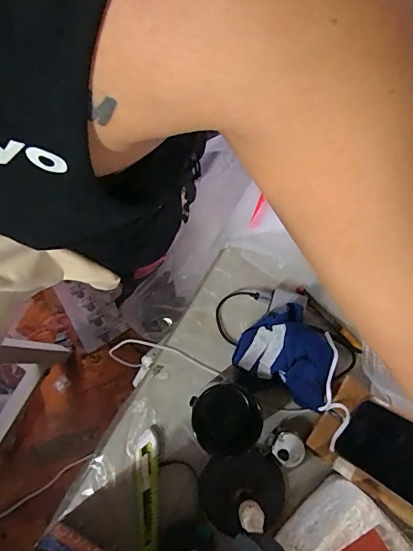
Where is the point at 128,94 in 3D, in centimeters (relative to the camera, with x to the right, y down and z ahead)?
(-3.3, -7.7, 17.5)

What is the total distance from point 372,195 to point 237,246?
1.418 feet

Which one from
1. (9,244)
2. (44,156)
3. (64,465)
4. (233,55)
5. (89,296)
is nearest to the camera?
(233,55)

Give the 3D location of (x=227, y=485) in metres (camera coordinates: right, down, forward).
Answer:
(0.026, 0.263, 0.516)

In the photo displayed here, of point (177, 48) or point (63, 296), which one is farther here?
point (63, 296)

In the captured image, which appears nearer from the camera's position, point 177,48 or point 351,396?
point 177,48

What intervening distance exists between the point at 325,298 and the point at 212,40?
0.491 metres

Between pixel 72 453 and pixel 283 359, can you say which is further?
pixel 72 453

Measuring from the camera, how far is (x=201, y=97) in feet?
0.529

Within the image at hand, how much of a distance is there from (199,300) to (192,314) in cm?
2.3

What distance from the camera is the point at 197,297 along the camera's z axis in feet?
1.979

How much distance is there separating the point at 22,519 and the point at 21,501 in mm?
172

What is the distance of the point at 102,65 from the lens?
0.168 m

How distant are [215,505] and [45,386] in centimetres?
97.3

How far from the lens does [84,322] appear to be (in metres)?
1.363

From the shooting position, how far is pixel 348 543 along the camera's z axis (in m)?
0.426

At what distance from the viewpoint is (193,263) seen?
2.830 feet

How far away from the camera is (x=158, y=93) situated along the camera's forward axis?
16.7cm

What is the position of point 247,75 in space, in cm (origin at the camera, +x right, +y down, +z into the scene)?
(1.5, -7.2, 14.8)

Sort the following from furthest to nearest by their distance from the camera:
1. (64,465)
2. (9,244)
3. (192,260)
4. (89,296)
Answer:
(89,296) → (64,465) → (192,260) → (9,244)

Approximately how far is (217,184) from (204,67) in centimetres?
67.8

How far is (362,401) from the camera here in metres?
0.533

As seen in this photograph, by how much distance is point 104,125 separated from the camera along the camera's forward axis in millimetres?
206
